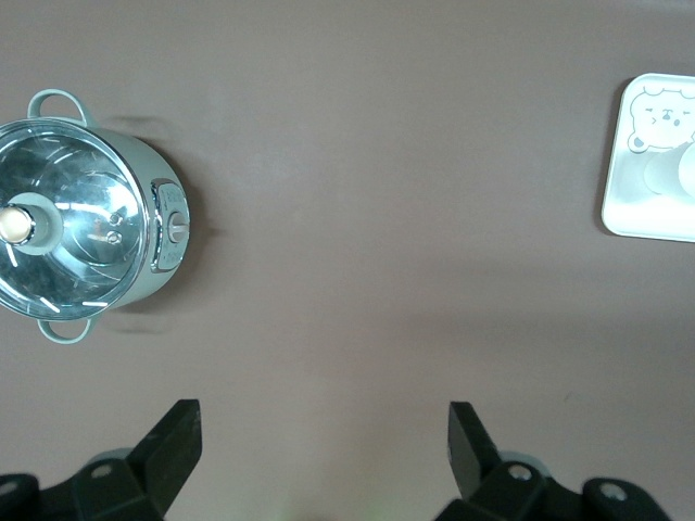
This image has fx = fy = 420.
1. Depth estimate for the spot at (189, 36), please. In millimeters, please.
591 millimetres
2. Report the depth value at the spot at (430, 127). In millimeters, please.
597 millimetres
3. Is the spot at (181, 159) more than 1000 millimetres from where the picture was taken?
nope
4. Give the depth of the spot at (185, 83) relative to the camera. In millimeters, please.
600 millimetres
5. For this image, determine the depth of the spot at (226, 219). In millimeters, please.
626 millimetres
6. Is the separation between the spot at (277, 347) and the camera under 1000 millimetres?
yep
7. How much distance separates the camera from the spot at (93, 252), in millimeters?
569 millimetres
